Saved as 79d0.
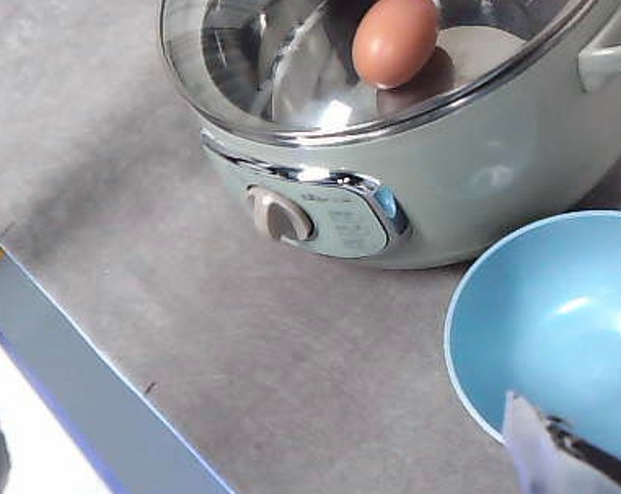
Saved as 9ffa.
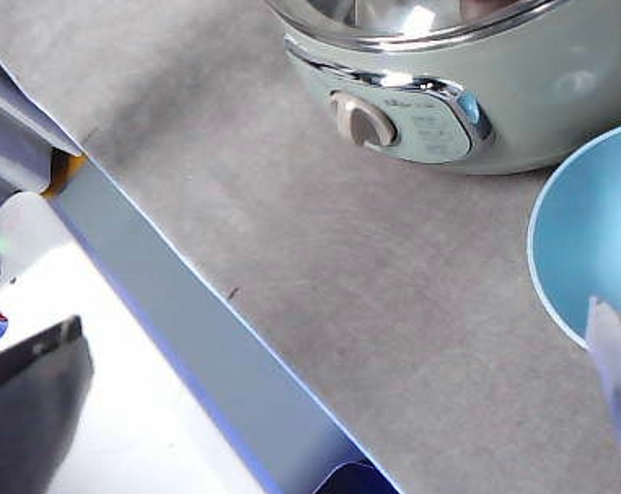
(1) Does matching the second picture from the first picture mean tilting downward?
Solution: yes
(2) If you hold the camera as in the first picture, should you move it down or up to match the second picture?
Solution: down
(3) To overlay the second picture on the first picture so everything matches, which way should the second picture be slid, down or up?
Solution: down
